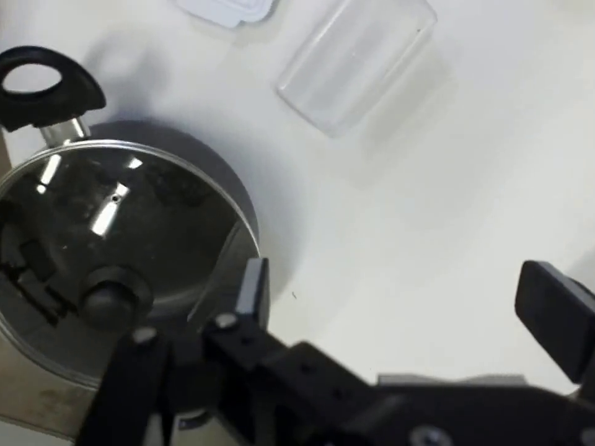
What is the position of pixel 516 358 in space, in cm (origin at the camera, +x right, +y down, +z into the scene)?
(30.7, 19.1, 63.0)

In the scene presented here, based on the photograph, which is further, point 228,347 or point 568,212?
point 568,212

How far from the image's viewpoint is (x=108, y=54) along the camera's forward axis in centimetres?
43.5

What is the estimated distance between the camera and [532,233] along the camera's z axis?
1.781 ft

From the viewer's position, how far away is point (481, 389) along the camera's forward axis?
0.311ft

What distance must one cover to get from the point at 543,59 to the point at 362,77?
0.186 metres

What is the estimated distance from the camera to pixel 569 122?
487 millimetres

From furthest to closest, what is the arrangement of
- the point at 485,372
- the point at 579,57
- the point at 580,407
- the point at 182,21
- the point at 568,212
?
the point at 485,372
the point at 568,212
the point at 579,57
the point at 182,21
the point at 580,407

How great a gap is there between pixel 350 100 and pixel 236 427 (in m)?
0.396

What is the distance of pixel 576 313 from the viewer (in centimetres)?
12.7

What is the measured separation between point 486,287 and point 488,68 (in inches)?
10.67

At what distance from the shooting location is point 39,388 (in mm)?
1618

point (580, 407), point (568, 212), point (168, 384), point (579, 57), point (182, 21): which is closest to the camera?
point (580, 407)

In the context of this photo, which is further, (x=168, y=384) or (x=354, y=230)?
(x=354, y=230)

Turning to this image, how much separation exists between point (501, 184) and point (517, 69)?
0.126 metres

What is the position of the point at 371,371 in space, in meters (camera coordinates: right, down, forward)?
(0.103, 0.206, 0.628)

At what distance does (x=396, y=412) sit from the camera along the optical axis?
78 mm

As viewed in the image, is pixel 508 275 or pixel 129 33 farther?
pixel 508 275

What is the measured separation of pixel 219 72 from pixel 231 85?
0.62 inches

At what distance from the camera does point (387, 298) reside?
0.574m

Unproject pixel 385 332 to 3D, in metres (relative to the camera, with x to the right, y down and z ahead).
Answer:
(0.117, 0.146, 0.599)

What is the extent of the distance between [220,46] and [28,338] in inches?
13.57

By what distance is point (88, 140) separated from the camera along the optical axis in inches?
15.43
